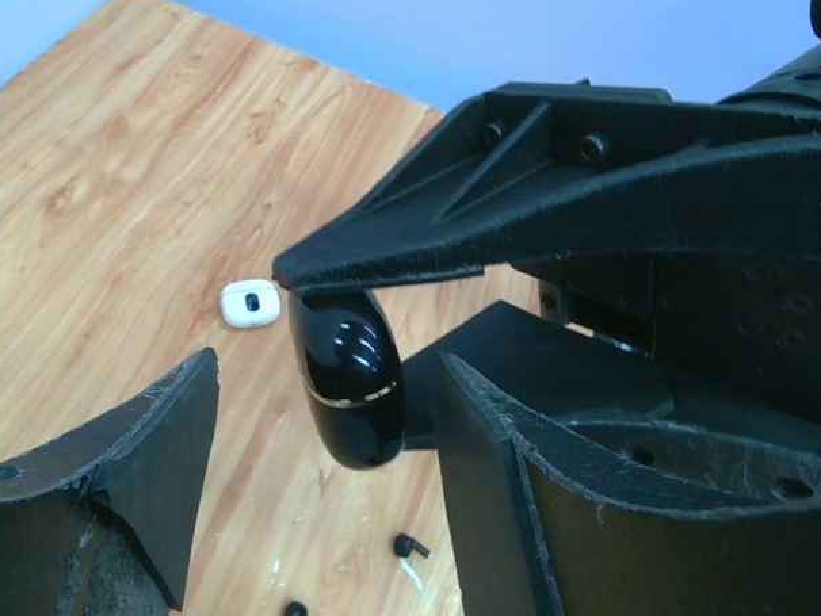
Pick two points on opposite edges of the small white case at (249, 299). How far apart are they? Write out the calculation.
True size ~ 4.4 cm
Edges: (249, 279), (249, 326)
Size in pixels = 326 - 279 = 47 px
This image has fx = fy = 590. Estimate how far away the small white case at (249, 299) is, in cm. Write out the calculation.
Distance = focal length * true size / size in pixels = 590 * 4.4 / 47 = 55.2 cm
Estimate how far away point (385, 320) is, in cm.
13.6
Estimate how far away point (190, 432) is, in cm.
11.7
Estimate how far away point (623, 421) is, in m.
0.14
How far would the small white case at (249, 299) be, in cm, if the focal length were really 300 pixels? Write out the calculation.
Distance = focal length * true size / size in pixels = 300 * 4.4 / 47 = 28.1 cm
